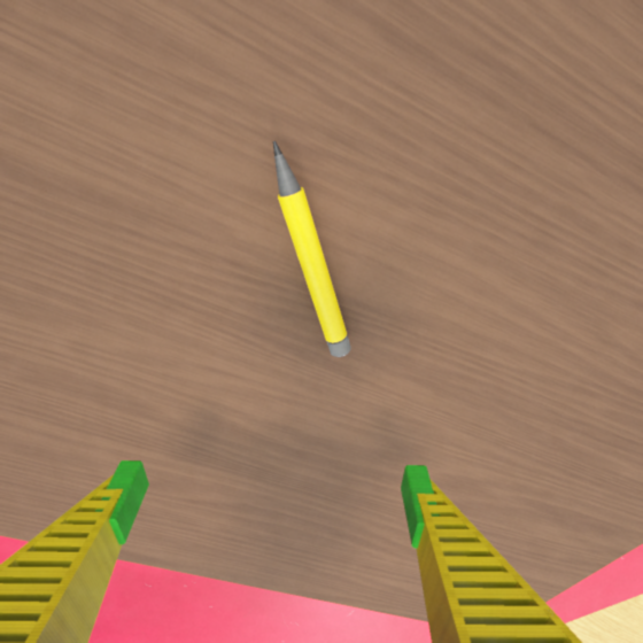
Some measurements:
the pen at 310,255 distance from the spot at 384,403 (cm):
9
the spot at 23,25 distance from the spot at 260,268 (cm):
10
the spot at 353,626 distance from the spot at 238,575 (cm):
13
the spot at 591,141 distance from the spot at 114,452 (cm):
26
nearer item, the pen at 310,255 vs the spot at 353,626:
pen at 310,255
